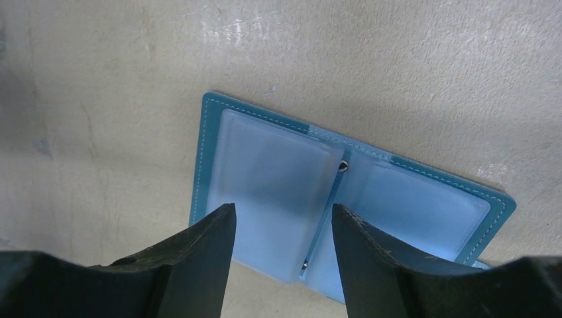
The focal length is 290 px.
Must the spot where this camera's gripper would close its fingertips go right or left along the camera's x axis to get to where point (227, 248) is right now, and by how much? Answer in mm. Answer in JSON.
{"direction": "left", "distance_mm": 24}

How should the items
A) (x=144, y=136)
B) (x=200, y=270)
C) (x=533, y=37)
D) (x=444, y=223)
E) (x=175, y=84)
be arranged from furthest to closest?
(x=144, y=136) > (x=175, y=84) > (x=444, y=223) > (x=533, y=37) > (x=200, y=270)

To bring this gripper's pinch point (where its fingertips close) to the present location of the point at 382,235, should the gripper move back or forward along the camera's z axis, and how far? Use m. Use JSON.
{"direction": "back", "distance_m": 0.049}

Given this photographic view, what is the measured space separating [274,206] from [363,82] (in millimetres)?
81

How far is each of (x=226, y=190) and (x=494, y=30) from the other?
0.483 feet

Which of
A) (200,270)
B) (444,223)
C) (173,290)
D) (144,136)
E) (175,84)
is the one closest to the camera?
(173,290)

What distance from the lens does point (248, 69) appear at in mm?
145

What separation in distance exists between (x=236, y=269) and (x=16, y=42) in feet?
0.678

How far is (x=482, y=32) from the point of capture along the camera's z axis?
0.369 ft

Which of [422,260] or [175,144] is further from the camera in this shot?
[175,144]

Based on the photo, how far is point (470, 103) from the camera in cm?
12.3

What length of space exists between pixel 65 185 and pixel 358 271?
23.6 centimetres

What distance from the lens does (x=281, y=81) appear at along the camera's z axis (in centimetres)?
14.3

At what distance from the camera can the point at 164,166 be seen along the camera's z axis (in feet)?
0.611

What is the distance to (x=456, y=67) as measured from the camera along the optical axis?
0.120 m

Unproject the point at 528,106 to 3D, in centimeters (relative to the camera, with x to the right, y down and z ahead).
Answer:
(10.0, -2.3, 11.7)

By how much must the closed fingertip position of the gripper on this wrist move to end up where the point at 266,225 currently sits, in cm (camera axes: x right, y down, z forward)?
(-1.0, 1.1, 2.2)

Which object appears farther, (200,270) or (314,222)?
(314,222)

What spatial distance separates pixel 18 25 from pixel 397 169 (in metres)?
0.239

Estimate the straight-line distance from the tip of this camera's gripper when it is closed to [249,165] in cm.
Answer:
3.2

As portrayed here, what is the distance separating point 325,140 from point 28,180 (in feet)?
0.826

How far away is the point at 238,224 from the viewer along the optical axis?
0.576 feet

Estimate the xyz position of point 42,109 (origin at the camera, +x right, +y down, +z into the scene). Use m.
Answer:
(-0.170, -0.037, 0.198)

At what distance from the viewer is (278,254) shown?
0.176 m

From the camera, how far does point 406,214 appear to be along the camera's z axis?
0.474 feet

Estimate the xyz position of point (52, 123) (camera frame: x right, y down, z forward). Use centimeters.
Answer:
(-16.5, -2.8, 20.1)

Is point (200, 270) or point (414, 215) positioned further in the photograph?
point (414, 215)
